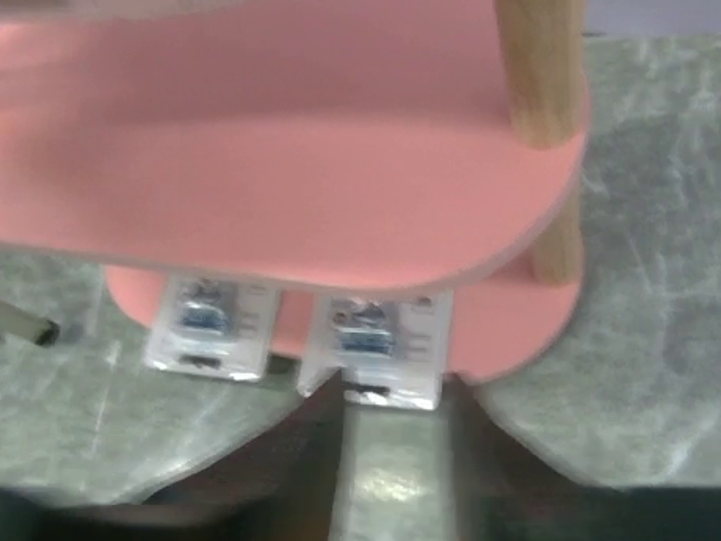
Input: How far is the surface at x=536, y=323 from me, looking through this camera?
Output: 40.7 cm
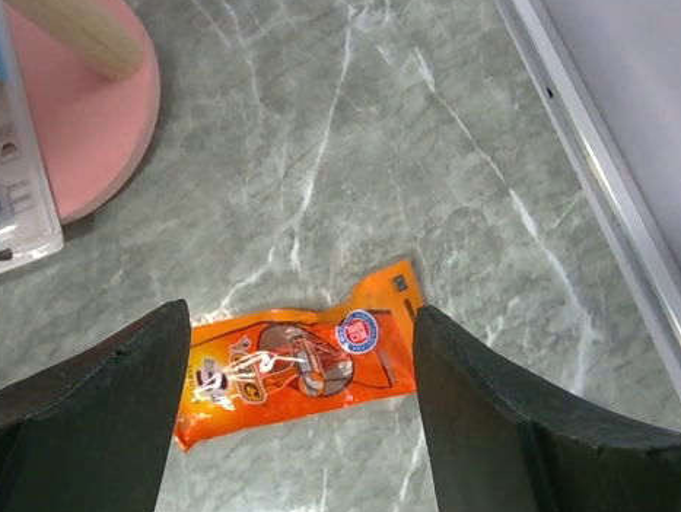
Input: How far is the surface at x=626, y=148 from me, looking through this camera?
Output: 36.7 cm
